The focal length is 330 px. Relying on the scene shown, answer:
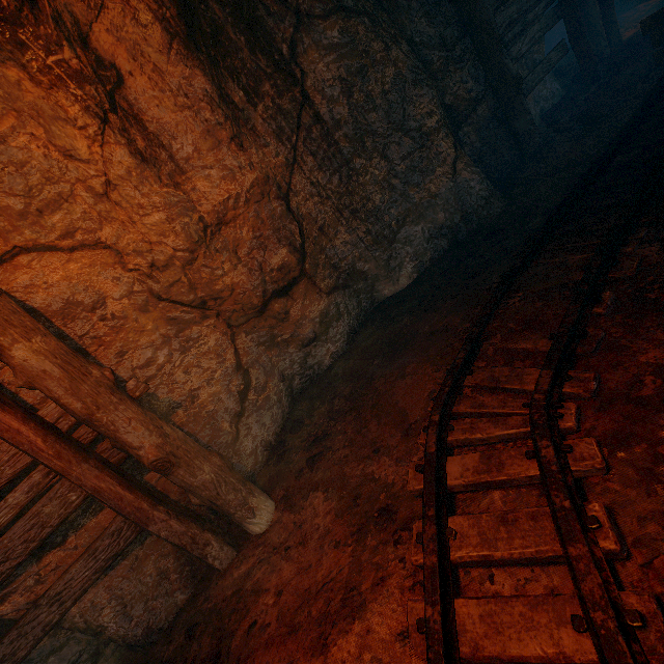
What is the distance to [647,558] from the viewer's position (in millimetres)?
1494

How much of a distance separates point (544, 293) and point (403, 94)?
3.45m

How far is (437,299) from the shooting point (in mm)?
4176

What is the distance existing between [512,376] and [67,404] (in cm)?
324

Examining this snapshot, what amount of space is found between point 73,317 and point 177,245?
3.68 ft

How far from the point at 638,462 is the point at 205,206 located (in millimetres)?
3821

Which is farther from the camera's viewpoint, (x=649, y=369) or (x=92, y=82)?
(x=92, y=82)

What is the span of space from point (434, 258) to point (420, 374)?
8.14 ft

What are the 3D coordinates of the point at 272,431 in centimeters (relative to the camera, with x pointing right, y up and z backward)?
(-74, -123, -411)

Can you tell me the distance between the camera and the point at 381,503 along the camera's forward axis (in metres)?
2.60

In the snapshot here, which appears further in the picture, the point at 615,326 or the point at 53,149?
the point at 53,149

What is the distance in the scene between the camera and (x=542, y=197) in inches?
172

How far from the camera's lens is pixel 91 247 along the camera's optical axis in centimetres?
297

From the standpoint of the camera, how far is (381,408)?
3414mm

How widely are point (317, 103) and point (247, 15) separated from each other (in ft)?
3.53

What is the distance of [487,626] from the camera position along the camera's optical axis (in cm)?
156

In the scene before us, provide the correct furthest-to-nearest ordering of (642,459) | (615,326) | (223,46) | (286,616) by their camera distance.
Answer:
1. (223,46)
2. (615,326)
3. (286,616)
4. (642,459)

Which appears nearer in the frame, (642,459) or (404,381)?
(642,459)

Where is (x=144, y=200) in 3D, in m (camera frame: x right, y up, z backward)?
(-1.65, 1.16, -2.92)

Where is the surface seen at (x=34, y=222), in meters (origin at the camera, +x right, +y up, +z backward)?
(-2.47, 0.91, -2.76)

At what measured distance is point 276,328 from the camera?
14.0 ft

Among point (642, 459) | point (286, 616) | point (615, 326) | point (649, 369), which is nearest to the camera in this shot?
point (642, 459)

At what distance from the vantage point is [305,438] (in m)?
3.84
